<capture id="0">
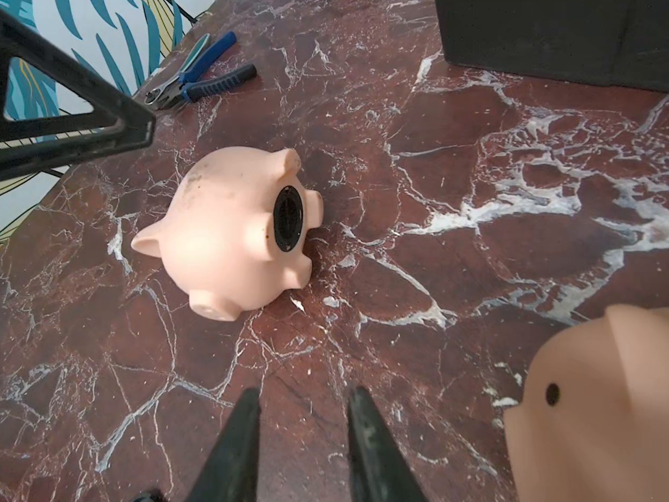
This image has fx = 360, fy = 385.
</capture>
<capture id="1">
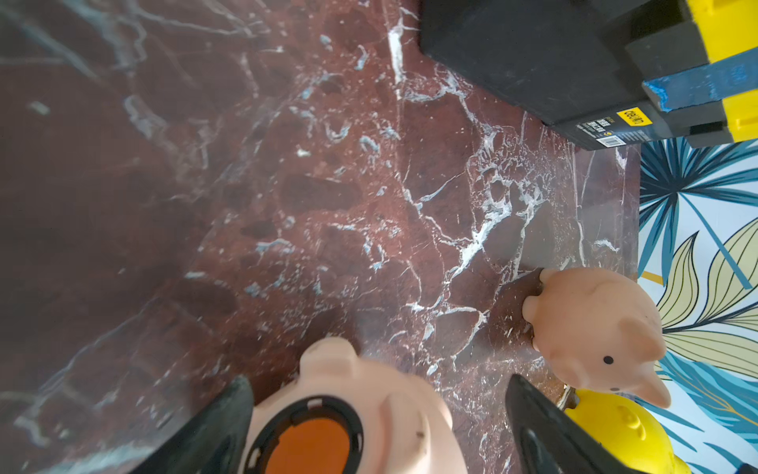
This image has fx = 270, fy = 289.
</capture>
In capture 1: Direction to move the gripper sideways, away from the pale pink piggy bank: left.
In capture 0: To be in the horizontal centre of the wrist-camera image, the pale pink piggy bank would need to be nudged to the right.
